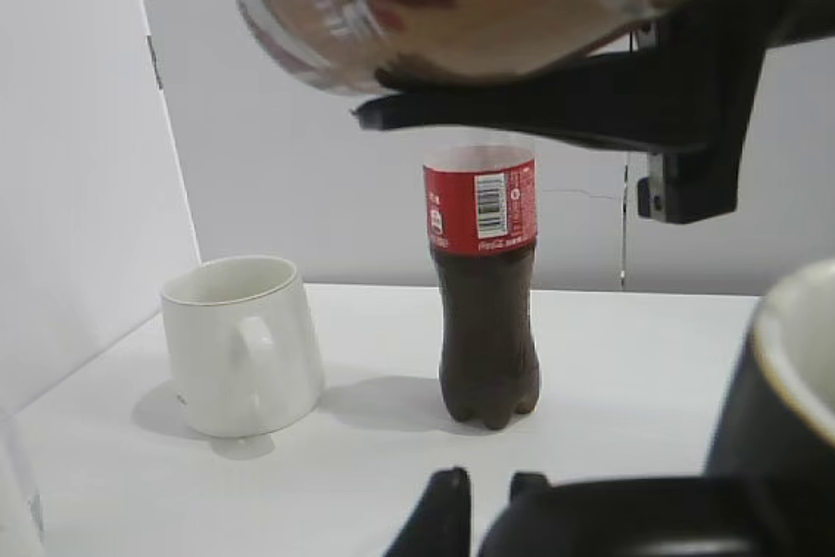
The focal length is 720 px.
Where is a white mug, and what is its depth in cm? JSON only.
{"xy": [243, 347], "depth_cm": 41.0}
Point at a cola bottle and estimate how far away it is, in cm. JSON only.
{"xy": [486, 295], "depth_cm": 40.2}
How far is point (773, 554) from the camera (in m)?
0.067
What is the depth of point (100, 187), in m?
0.564
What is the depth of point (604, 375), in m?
0.490
